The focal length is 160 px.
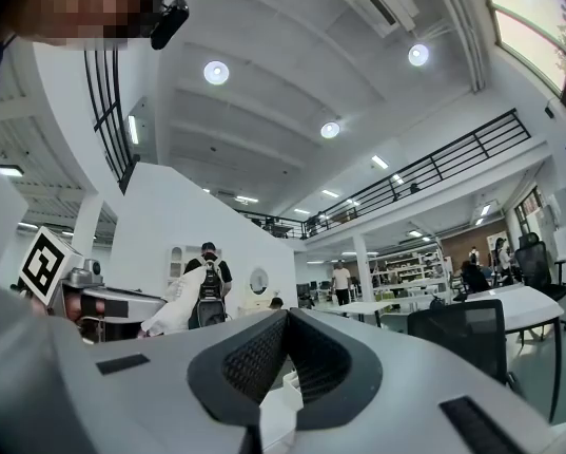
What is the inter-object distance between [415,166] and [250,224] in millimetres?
4792

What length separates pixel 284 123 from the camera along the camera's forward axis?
5.066 m

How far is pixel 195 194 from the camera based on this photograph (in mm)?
3323

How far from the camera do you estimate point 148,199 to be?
2.694 m

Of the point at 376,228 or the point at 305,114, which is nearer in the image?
the point at 376,228

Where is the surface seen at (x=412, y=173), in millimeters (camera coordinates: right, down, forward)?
(3375, -1422, 3332)

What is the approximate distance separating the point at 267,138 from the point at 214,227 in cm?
421.0

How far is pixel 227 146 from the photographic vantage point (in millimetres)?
5814

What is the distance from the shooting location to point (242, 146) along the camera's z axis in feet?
19.335

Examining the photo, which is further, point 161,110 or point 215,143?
point 215,143

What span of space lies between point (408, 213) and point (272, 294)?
3.754 meters

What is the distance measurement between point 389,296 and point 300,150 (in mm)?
6245

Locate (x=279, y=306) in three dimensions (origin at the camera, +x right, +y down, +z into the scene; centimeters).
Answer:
(-6.0, 131.9, 246.1)

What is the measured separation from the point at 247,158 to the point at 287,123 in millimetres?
2306

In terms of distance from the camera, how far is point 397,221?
3.455 meters

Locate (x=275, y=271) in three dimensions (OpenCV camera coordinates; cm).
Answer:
(-18.1, 107.4, 371.7)

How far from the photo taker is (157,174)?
2988 millimetres

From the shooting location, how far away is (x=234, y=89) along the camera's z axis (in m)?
3.879

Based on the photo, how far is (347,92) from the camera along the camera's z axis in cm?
368.0

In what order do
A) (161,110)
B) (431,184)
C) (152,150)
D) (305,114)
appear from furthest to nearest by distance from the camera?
(305,114) > (152,150) > (161,110) > (431,184)

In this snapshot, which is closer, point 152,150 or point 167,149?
point 152,150

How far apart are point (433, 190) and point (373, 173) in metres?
4.032

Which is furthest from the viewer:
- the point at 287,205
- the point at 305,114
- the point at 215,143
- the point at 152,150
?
the point at 287,205
